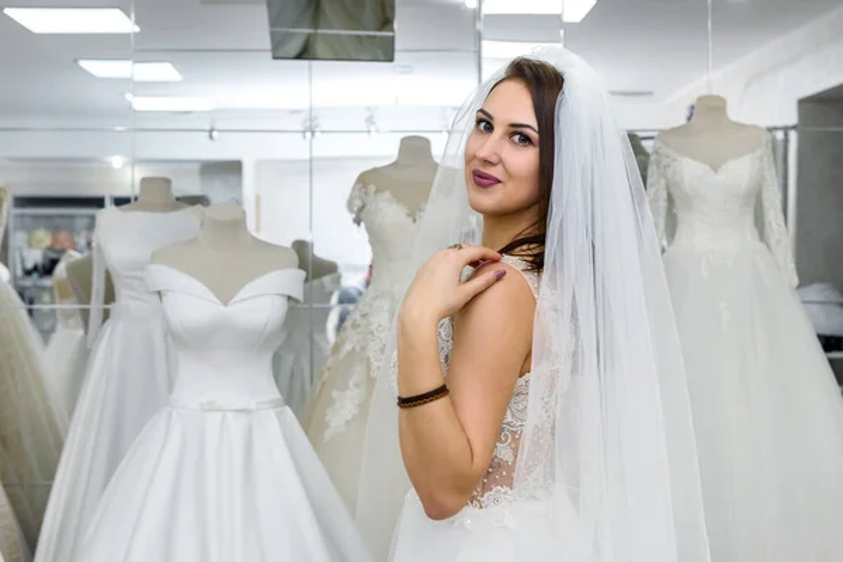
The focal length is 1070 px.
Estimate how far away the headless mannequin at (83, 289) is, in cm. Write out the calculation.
Endpoints: (80, 257), (103, 322)
Actual size ≈ 26.1 cm
Size in pixels = √((103 − 80)² + (322 − 257)²) = 69 px
Distance = focal length × actual size / size in pixels = 1070 × 26.1 / 69 = 404.7 cm
